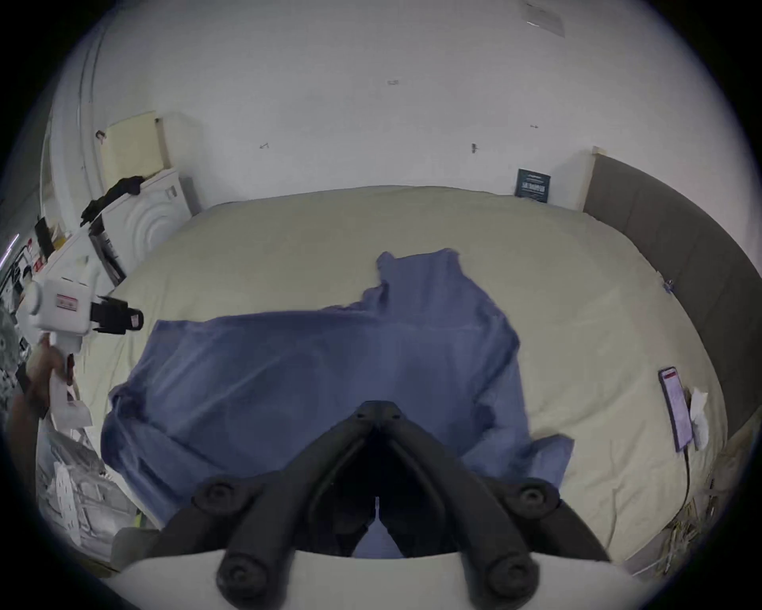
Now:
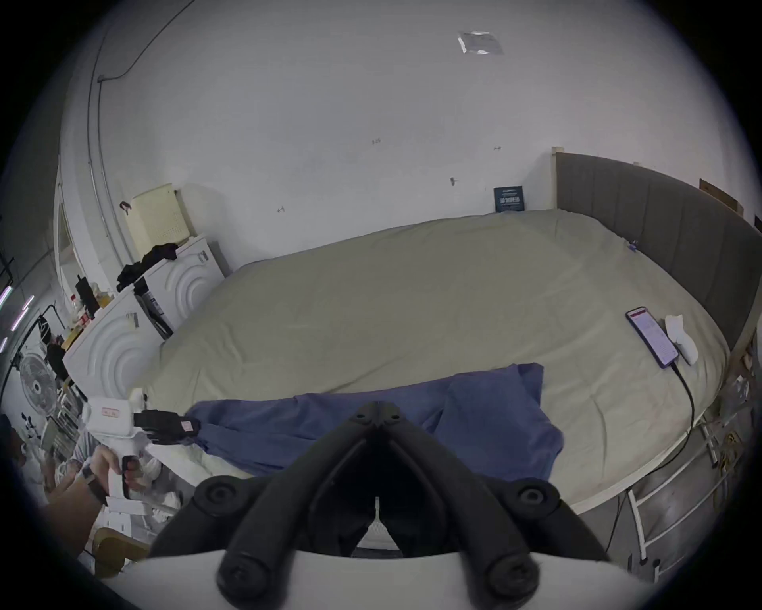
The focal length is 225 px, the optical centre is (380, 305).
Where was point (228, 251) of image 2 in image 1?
[201, 188]
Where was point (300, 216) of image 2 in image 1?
[285, 156]
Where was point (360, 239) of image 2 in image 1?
[349, 192]
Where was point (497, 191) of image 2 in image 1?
[521, 173]
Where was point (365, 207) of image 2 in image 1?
[362, 157]
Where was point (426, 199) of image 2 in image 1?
[437, 162]
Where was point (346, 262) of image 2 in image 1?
[322, 216]
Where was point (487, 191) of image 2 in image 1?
[511, 170]
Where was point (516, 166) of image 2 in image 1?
[550, 153]
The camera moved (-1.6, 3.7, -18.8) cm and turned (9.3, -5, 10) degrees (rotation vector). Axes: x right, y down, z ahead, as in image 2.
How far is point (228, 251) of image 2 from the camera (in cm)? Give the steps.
Match in image 1: (201, 188)
Lens distortion: too large to triangulate
Depth by eye ≈ 137.5 cm
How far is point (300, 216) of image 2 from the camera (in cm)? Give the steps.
Match in image 1: (285, 156)
Lens distortion: too large to triangulate
Depth by eye ≈ 120.1 cm
